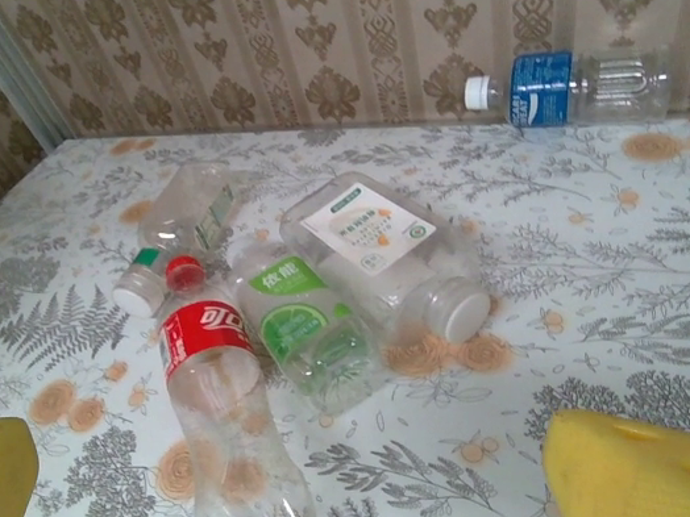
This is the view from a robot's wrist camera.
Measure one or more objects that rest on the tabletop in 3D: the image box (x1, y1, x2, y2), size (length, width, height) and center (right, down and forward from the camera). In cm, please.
1. clear plastic bottle: [232, 242, 386, 416]; [17.8, 6.0, 5.7]; [-4.3, 3.2, 37.5] cm
2. clear plastic bottle: [280, 172, 491, 347]; [15.6, 8.6, 5.4]; [2.8, 0.7, 37.9] cm

